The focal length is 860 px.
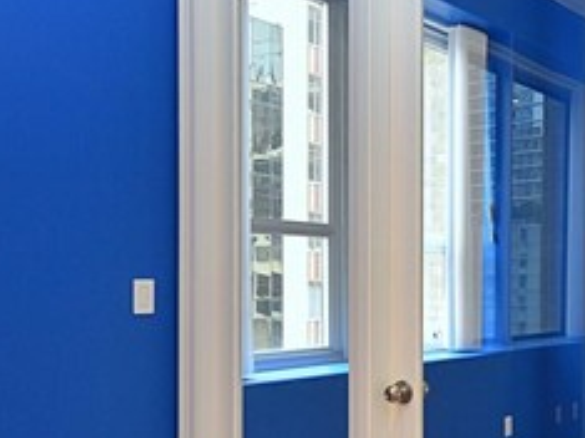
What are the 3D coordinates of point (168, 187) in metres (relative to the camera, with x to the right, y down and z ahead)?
(-0.40, -0.10, 3.08)

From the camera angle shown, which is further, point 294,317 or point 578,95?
point 294,317

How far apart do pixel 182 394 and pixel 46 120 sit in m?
0.98

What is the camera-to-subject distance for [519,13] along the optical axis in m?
2.37

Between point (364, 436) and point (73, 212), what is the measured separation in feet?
3.69

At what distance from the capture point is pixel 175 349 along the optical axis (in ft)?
10.1

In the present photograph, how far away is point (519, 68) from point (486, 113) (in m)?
0.16

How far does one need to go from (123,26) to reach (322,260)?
0.99m

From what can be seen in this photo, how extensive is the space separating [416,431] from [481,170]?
789 mm

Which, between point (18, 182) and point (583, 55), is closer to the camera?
point (583, 55)

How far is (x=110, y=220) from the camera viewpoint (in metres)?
2.93

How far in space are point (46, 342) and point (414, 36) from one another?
56.2 inches

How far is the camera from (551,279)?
2255 millimetres

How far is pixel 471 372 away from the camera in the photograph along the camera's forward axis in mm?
2474

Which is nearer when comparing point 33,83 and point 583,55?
point 583,55

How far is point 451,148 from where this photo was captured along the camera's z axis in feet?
8.17

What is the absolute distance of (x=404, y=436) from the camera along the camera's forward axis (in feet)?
8.13

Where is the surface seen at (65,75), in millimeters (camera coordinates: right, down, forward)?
(-653, -424, 2855)

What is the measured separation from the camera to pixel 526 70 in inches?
94.3

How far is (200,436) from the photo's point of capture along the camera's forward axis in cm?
302

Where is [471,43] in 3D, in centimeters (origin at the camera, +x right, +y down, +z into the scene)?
(52, -51, 248)
